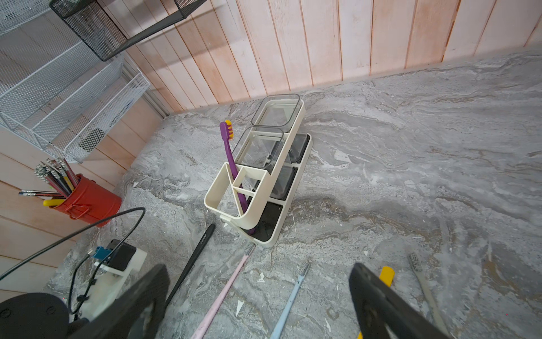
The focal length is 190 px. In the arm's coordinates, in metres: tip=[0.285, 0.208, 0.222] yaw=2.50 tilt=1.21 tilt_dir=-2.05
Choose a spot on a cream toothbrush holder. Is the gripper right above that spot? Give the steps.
Cream toothbrush holder: pixel (255, 203)
Spot straight below the gripper: (326, 318)
Error right in the picture: about -0.054 m
Error up in the picture: about 0.107 m
Picture right, in the arm's axes = (cos(yaw), sin(yaw)) = (cos(2.50), sin(2.50)) = (-0.801, 0.598)
Picture up, in the arm's axes = (-sin(yaw), cos(yaw)) = (-0.598, -0.801)
Move = error right * picture right + error up * picture up = -0.054 * (-0.801, 0.598) + 0.107 * (-0.598, -0.801) = (-0.021, -0.118) m
Target = tip + move = (0.285, 0.208) + (-0.021, -0.118) = (0.264, 0.090) m
Distance to move = sqrt((-0.021)^2 + (-0.118)^2) = 0.120 m
Lined up (within 0.02 m)? 0.120 >= 0.02, so no
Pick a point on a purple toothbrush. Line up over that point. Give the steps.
Purple toothbrush: pixel (231, 159)
Spot straight below the gripper: (326, 318)
Error right in the picture: about -0.084 m
Error up in the picture: about 0.172 m
Picture right, in the arm's axes = (cos(yaw), sin(yaw)) = (cos(2.50), sin(2.50)) = (-0.801, 0.598)
Picture up, in the arm's axes = (-sin(yaw), cos(yaw)) = (-0.598, -0.801)
Move = error right * picture right + error up * picture up = -0.084 * (-0.801, 0.598) + 0.172 * (-0.598, -0.801) = (-0.036, -0.188) m
Target = tip + move = (0.285, 0.208) + (-0.036, -0.188) = (0.249, 0.020) m
Distance to move = sqrt((-0.036)^2 + (-0.188)^2) = 0.191 m
Lined up to begin with (within 0.02 m)? 0.191 >= 0.02, so no
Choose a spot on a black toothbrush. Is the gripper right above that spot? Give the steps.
Black toothbrush: pixel (193, 258)
Spot straight below the gripper: (326, 318)
Error right in the picture: about -0.232 m
Error up in the picture: about 0.091 m
Picture right, in the arm's axes = (cos(yaw), sin(yaw)) = (cos(2.50), sin(2.50)) = (-0.801, 0.598)
Picture up, in the arm's axes = (-sin(yaw), cos(yaw)) = (-0.598, -0.801)
Move = error right * picture right + error up * picture up = -0.232 * (-0.801, 0.598) + 0.091 * (-0.598, -0.801) = (0.131, -0.212) m
Target = tip + move = (0.285, 0.208) + (0.131, -0.212) = (0.416, -0.004) m
Distance to move = sqrt(0.131^2 + (-0.212)^2) = 0.249 m
Lined up (within 0.02 m)? 0.249 >= 0.02, so no
